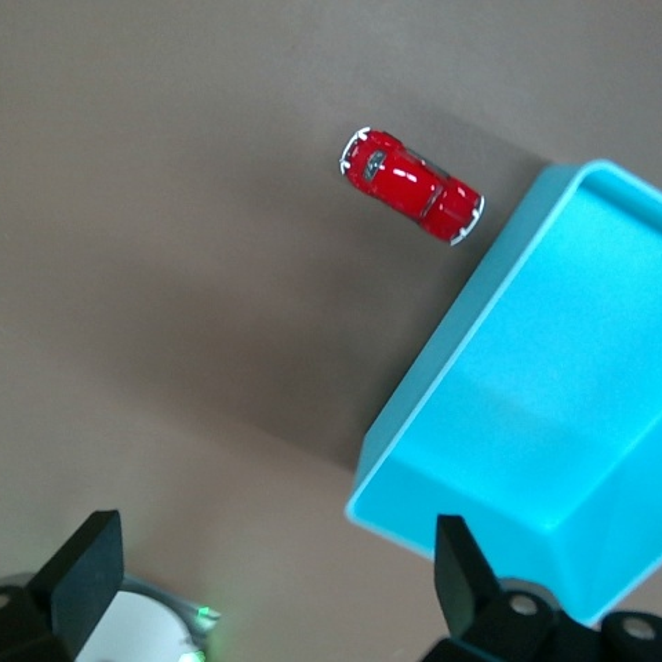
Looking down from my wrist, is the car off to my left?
No
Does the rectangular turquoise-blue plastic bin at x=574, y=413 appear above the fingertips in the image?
Yes
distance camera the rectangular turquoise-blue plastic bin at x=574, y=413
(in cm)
Approximately 48.8 cm
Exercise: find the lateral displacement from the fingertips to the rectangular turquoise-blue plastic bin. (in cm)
24.8 cm to the right
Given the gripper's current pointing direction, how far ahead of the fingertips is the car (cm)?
Approximately 24.7 cm
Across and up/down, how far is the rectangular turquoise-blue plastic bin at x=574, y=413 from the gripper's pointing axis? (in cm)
24.8 cm to the right / 5.1 cm down
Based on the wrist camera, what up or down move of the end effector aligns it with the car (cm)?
15.1 cm up
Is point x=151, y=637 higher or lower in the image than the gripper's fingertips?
Lower
